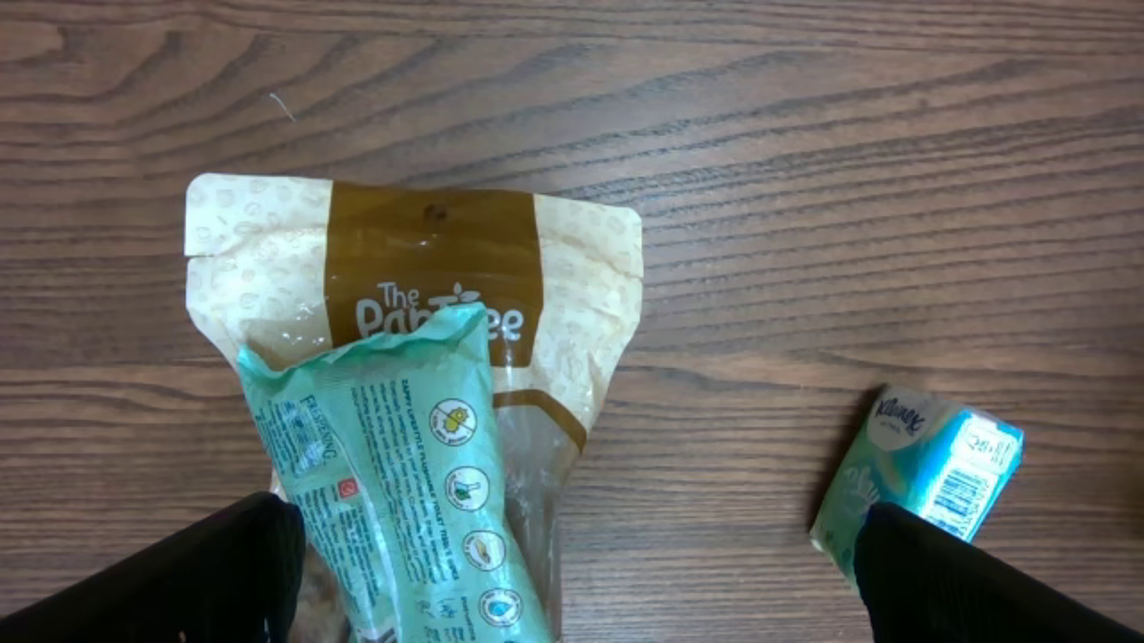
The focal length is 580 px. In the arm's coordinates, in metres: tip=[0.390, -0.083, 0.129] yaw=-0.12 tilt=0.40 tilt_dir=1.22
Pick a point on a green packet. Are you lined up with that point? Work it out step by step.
Green packet: at (376, 422)
Where the gripper would land: (542, 401)
Error right in the image ≈ -0.047 m
Error up in the image ≈ 0.001 m
Image right, in the arm's axes = (cos(yaw), sin(yaw)) = (cos(-0.12), sin(-0.12)) = (0.993, -0.120)
Image up, in the arm's axes = (-sin(yaw), cos(yaw)) = (0.120, 0.993)
Move = error right × image right + error up × image up = -0.047 × (0.993, -0.120) + 0.001 × (0.120, 0.993) = (-0.047, 0.007) m
Goal = tip + move = (0.390, -0.083) + (-0.047, 0.007) = (0.343, -0.076) m
Distance to move = √((-0.047)² + 0.007²) = 0.048 m
Lined up (within 0.02 m)? 0.048 ≥ 0.02, so no
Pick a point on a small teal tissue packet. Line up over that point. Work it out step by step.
Small teal tissue packet: at (932, 461)
Where the gripper would land: (542, 401)
Error right in the image ≈ 0.130 m
Error up in the image ≈ -0.019 m
Image right, in the arm's axes = (cos(yaw), sin(yaw)) = (cos(-0.12), sin(-0.12)) = (0.993, -0.120)
Image up, in the arm's axes = (-sin(yaw), cos(yaw)) = (0.120, 0.993)
Move = error right × image right + error up × image up = 0.130 × (0.993, -0.120) + (-0.019) × (0.120, 0.993) = (0.127, -0.034) m
Goal = tip + move = (0.390, -0.083) + (0.127, -0.034) = (0.517, -0.117) m
Distance to move = √(0.127² + (-0.034)²) = 0.131 m
Lined up already (within 0.02 m)? 0.131 ≥ 0.02, so no
